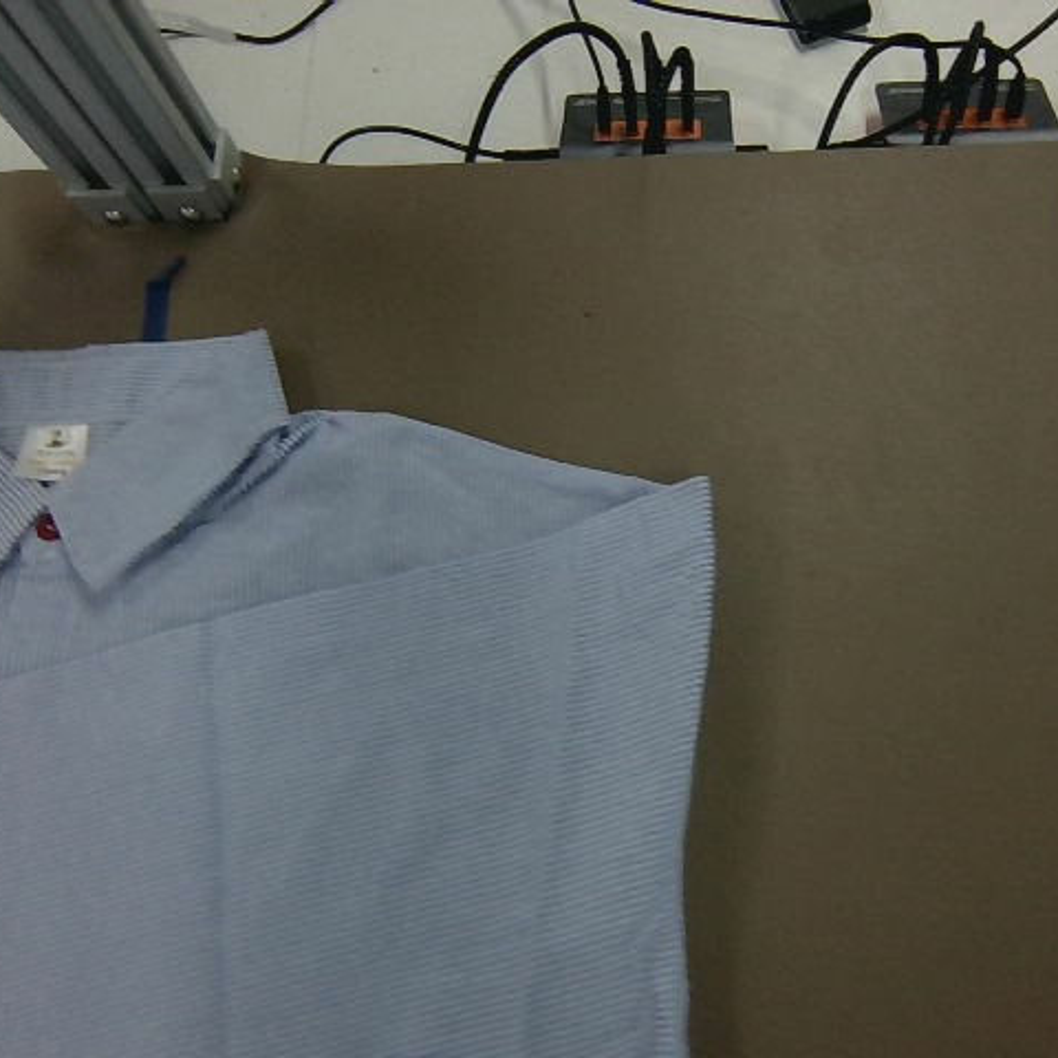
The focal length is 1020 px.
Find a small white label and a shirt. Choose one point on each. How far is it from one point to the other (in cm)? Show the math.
Small white label: pixel (54, 450), depth ≈ 41.5 cm
Shirt: pixel (325, 699), depth ≈ 38.2 cm
Difference in the image plane ≈ 15.5 cm
Depth difference = 41.5 - 38.2 = 3.3 cm
Distance = √(difference in the image plane² + depth difference²) = √(15.5² + 3.3²) = 15.8 cm
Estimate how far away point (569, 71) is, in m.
0.60
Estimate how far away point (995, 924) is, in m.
0.35
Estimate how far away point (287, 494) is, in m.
0.41
